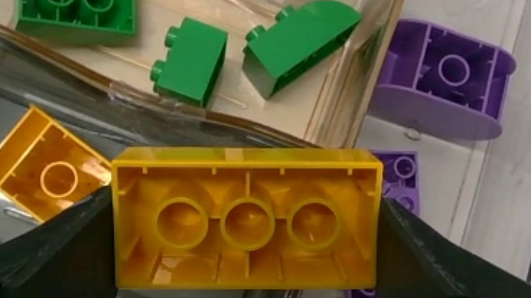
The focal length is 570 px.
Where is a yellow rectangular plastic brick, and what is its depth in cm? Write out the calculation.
Position in the image: (207, 218)
Edges: (115, 217), (376, 219)
Span in pixels = sqrt((376 - 115)**2 + (219 - 217)**2) = 261 px
Actual span ~ 6.1 cm
Distance from the camera = focal length * actual span / span in pixels = 570 * 6.1 / 261 = 13.3 cm
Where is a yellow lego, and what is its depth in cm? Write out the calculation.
Position in the image: (44, 169)
Edges: (19, 205), (74, 136)
Span in pixels = sqrt((74 - 19)**2 + (205 - 136)**2) = 88 px
Actual span ~ 3.1 cm
Distance from the camera = focal length * actual span / span in pixels = 570 * 3.1 / 88 = 20.1 cm
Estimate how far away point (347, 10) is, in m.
0.239
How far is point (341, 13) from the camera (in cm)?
23.8
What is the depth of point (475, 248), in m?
0.254
